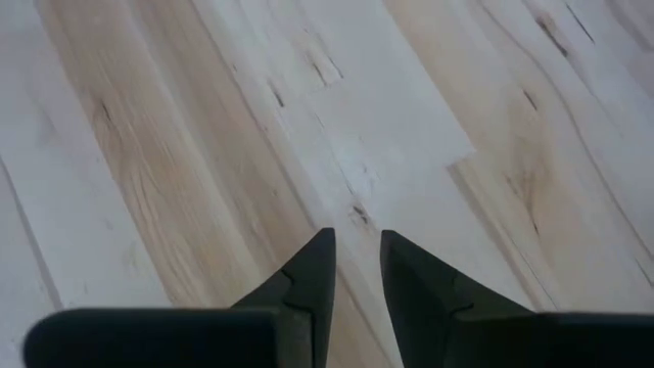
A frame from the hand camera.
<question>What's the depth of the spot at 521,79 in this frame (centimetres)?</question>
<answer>~19.1cm.</answer>
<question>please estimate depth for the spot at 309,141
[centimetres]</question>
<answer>~17.7cm.</answer>
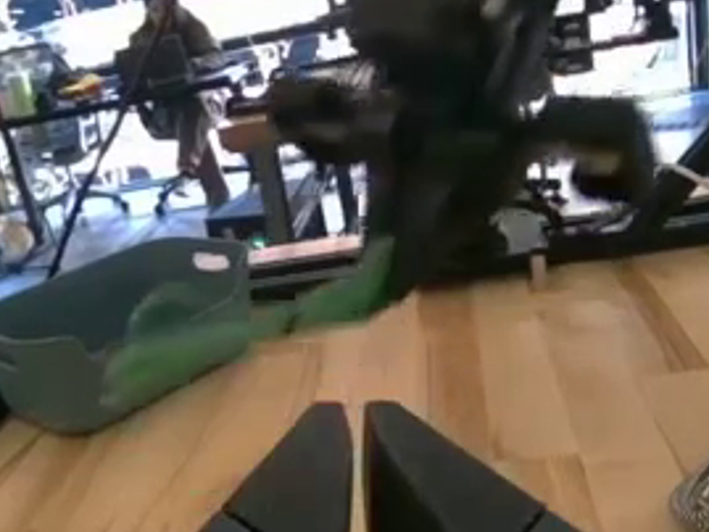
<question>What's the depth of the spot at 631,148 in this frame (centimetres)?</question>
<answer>~35.2cm.</answer>
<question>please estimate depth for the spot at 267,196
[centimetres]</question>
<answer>~215.4cm.</answer>
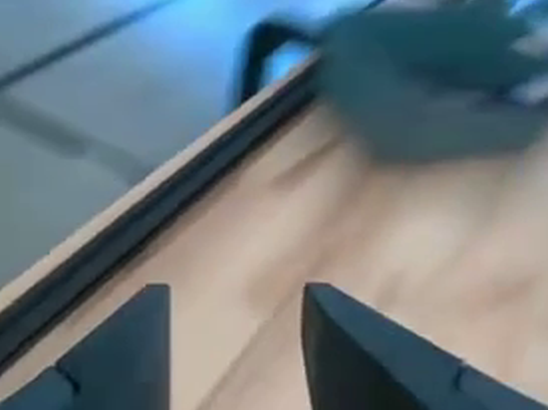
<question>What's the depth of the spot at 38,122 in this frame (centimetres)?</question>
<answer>~202.3cm.</answer>
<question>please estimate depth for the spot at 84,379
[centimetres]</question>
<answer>~6.9cm.</answer>
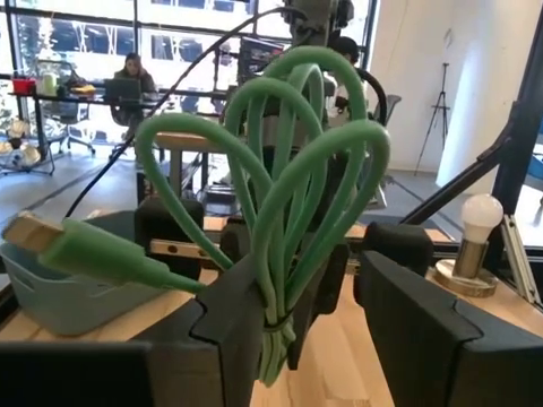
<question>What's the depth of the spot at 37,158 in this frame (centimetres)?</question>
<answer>~354.2cm.</answer>
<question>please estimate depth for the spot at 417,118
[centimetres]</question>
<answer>~468.0cm.</answer>
